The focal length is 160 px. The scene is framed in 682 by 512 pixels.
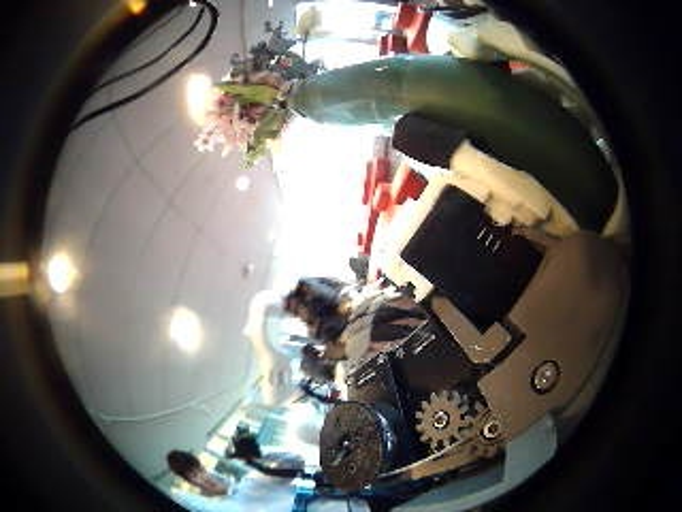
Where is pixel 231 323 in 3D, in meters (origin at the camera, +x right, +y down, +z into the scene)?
(-1.826, 1.229, 2.360)

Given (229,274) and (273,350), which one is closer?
(273,350)

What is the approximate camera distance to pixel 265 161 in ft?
9.51

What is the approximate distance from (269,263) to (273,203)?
1445 millimetres

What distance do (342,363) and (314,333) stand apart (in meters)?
0.07

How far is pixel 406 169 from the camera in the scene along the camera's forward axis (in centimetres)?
141.8

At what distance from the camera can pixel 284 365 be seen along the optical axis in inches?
13.96

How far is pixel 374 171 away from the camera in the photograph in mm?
4258

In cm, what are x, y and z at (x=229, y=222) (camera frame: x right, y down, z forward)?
(-165.3, -46.1, 219.0)

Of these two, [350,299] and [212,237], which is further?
[212,237]

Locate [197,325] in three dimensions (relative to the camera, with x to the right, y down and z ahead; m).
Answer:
(-1.850, 0.968, 1.594)

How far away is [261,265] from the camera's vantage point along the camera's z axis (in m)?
3.36

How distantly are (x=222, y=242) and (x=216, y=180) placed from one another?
0.90m

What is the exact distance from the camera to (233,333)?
7.889 feet

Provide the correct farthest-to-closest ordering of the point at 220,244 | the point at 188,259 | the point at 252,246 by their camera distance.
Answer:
the point at 252,246, the point at 220,244, the point at 188,259

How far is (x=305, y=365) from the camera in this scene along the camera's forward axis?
0.25 meters

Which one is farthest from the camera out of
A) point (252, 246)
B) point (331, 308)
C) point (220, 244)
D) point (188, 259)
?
point (252, 246)

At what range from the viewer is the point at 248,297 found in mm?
2902

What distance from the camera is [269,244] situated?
3.66 metres

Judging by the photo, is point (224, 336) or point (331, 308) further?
point (224, 336)

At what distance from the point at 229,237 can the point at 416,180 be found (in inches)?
104.88

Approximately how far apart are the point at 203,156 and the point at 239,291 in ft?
7.33

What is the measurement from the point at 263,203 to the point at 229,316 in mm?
2296
